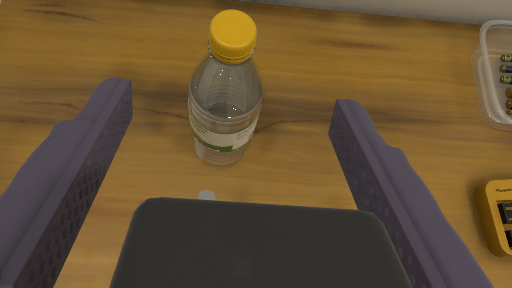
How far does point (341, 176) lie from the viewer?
1.546ft

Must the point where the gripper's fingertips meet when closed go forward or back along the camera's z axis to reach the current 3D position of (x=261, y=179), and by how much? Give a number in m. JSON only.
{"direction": "forward", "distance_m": 0.291}

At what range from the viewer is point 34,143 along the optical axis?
44.2 cm

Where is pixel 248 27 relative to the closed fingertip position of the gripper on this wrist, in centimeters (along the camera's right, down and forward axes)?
(0.4, -6.1, 10.0)

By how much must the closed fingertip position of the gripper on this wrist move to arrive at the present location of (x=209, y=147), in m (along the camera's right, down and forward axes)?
(-0.035, 0.018, 0.224)

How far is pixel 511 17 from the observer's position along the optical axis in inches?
22.02

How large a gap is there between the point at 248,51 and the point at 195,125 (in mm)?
115

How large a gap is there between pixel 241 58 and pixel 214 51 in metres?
0.018

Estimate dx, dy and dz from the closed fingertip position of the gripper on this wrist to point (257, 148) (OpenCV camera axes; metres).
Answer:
(0.011, 0.020, 0.303)

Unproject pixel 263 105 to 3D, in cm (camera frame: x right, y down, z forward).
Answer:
(0.9, -4.6, 49.0)

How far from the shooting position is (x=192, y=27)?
516 millimetres

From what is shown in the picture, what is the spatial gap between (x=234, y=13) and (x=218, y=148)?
15.0 centimetres

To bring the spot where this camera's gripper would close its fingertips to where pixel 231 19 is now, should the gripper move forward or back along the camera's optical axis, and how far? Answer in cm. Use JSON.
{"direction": "forward", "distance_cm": 10.0}

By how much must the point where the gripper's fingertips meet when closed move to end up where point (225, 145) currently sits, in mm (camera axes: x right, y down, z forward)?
(-19, 16, 212)

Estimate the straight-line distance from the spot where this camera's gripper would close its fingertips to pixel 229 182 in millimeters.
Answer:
292

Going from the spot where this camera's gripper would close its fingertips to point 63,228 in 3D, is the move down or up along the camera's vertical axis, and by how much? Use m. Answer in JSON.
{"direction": "down", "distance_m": 0.035}

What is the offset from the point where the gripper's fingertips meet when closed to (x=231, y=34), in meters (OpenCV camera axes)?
(-0.007, -0.055, 0.096)

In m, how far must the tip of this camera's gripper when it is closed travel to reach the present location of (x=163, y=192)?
0.295

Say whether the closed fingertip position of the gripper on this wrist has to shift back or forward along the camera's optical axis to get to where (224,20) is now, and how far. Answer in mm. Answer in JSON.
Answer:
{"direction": "forward", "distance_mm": 99}

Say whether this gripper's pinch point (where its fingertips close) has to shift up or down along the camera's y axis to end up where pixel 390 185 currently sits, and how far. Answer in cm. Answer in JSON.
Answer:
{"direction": "down", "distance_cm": 2.7}
